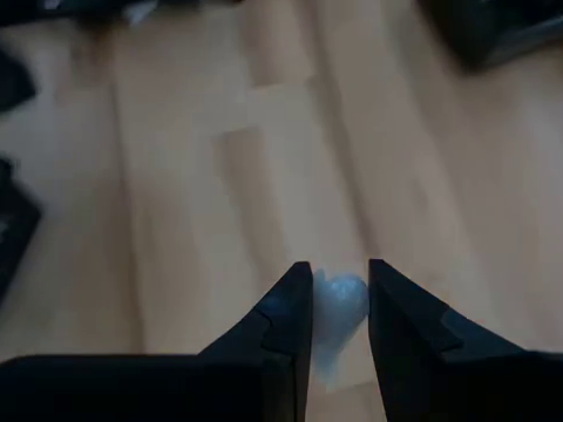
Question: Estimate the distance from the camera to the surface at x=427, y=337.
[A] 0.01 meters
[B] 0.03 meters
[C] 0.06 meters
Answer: C

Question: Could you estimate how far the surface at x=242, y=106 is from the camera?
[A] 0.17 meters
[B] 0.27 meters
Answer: B

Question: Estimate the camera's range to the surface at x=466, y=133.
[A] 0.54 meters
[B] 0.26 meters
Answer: B

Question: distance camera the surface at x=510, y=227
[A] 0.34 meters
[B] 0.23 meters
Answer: B

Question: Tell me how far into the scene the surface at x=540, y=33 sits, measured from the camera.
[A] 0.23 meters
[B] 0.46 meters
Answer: A

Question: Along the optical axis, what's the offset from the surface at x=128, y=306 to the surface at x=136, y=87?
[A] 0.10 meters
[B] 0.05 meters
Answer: B

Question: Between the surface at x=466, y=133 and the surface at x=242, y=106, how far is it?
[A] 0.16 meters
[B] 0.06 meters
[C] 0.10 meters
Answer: A

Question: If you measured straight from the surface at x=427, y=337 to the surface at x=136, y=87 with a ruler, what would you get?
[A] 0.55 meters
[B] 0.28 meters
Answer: B

